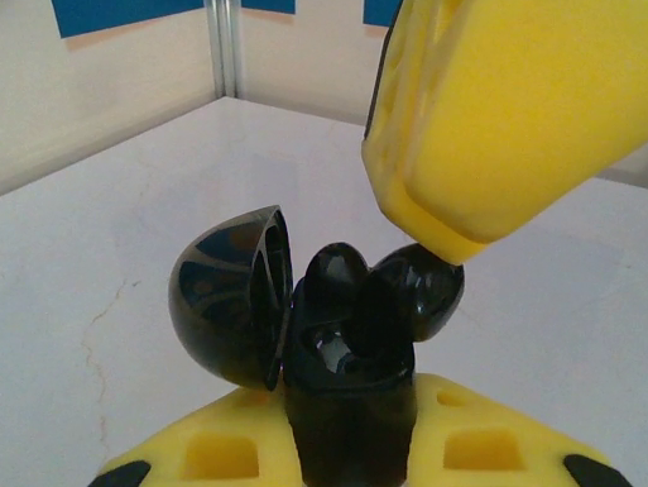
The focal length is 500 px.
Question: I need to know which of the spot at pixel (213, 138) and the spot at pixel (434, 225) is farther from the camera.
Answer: The spot at pixel (213, 138).

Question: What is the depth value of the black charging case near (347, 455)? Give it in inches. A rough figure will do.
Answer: Approximately 3 inches.

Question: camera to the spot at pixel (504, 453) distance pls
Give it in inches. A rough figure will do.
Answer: Approximately 3 inches.

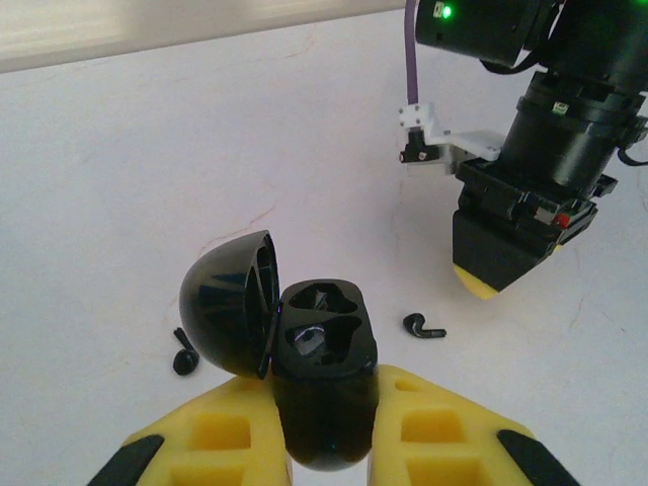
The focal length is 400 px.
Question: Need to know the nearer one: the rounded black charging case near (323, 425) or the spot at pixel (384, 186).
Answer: The rounded black charging case near (323, 425).

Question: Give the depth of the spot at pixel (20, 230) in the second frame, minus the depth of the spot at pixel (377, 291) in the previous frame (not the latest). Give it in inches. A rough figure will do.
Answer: 9 inches.

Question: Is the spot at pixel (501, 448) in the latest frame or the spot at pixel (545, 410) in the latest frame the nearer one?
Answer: The spot at pixel (501, 448) in the latest frame.

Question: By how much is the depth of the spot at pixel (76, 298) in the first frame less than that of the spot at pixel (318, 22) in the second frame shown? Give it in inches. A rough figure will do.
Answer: 7 inches.

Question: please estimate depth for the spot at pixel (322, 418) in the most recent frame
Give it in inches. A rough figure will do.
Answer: Approximately 3 inches.

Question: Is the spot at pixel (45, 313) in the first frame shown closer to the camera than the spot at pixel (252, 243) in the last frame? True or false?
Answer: False.

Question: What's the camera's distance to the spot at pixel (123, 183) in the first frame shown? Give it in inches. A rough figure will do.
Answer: Approximately 22 inches.

